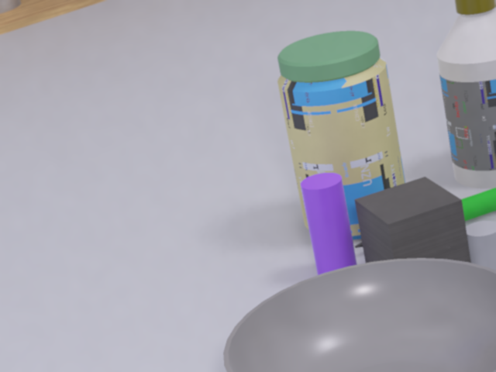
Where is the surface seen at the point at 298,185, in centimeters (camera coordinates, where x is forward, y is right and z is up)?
(109.3, 3.8, 0.0)

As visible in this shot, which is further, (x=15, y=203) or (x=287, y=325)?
(x=15, y=203)

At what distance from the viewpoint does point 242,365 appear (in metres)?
0.87

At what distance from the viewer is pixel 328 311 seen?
927 mm

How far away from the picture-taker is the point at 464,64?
1.09 meters

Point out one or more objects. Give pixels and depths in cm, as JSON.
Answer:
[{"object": "block", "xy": [412, 223], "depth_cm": 97.0}, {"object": "cylinder", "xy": [482, 243], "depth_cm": 98.4}]

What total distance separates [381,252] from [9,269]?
1.063ft

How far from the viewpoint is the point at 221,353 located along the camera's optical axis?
0.96 m

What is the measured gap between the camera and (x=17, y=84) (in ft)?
5.38

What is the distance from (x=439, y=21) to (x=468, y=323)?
71.3 cm

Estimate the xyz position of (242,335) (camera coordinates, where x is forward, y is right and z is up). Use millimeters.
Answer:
(886, -3, -91)

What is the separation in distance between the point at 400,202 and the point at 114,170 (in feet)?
1.30

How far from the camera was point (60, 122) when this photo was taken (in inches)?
58.27

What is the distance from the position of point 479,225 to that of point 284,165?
0.942 feet

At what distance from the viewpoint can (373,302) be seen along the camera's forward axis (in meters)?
0.93

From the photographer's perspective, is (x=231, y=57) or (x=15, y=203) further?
(x=231, y=57)

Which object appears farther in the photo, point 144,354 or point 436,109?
point 436,109

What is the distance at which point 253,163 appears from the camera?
126.9 centimetres
